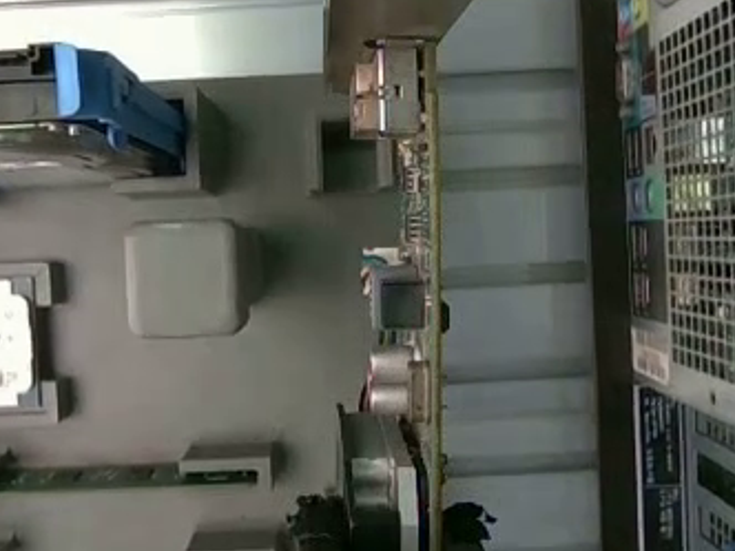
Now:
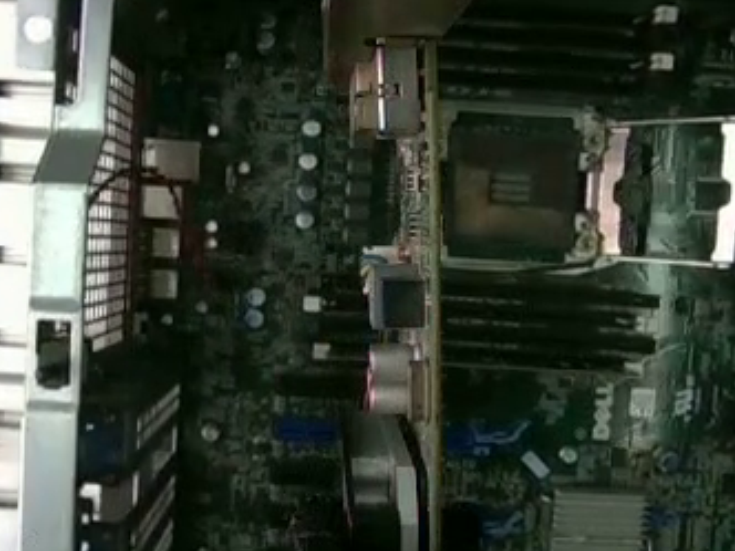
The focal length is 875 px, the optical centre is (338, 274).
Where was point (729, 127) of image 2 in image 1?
out of view
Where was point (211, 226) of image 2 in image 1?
hidden
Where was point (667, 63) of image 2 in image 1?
out of view
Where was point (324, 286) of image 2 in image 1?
out of view
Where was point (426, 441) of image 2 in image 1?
on the gripper
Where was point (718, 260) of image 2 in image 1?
out of view
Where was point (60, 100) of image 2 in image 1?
out of view
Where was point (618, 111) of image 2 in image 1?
out of view
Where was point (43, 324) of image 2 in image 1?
out of view
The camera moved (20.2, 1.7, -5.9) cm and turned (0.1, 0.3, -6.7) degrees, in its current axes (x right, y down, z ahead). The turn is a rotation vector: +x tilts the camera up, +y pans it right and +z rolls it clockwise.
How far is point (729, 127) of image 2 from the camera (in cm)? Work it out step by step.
Match in image 1: out of view, so can't triangulate
Estimated depth ~ 35.0 cm
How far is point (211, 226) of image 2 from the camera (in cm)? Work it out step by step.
Match in image 1: hidden, so can't triangulate
Estimated depth ~ 38.8 cm
